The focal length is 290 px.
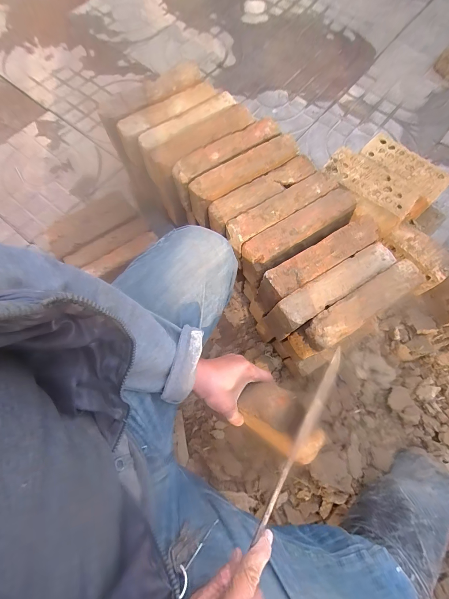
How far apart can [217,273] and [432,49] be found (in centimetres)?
161.9

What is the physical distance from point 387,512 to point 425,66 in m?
1.65

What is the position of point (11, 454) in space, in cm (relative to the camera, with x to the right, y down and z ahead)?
(-12.2, 8.8, 16.4)

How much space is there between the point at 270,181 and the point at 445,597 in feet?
3.04

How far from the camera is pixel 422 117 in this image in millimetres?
1137

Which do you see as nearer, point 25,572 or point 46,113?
point 25,572

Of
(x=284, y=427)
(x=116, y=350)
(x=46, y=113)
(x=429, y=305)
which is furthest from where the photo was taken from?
(x=46, y=113)

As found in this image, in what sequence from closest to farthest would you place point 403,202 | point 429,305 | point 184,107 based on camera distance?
point 184,107
point 403,202
point 429,305

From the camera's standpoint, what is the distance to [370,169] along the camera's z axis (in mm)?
750

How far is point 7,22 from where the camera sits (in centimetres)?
139.7

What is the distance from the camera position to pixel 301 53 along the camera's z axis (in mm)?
1258

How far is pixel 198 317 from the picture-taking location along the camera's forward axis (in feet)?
1.41

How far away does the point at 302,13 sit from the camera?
54.92 inches

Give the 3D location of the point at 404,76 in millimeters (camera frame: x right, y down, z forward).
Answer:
(753, -930, 1197)

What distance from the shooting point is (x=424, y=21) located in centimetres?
135.8

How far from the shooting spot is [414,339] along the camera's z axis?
0.78m

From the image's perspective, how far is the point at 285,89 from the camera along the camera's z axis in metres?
1.18

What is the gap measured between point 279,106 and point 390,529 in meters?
1.34

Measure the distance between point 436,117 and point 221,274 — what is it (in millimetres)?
1281

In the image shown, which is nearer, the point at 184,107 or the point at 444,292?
the point at 184,107

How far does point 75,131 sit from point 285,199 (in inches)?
39.69

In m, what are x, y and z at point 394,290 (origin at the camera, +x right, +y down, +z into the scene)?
(0.285, -0.016, 0.479)

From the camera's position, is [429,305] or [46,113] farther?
[46,113]
